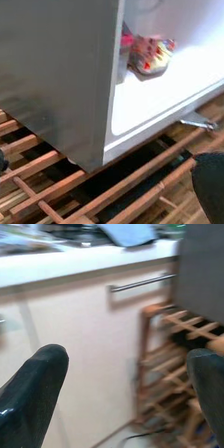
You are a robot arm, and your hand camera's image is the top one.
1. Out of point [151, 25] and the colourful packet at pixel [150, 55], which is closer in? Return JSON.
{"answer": "colourful packet at pixel [150, 55]"}
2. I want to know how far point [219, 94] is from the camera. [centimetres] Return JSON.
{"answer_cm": 54.9}
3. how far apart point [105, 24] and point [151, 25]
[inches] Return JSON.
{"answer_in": 14.6}
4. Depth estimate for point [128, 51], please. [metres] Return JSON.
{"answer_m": 0.493}
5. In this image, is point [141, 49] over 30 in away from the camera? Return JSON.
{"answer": false}
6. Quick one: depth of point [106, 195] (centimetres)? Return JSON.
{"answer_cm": 34.1}
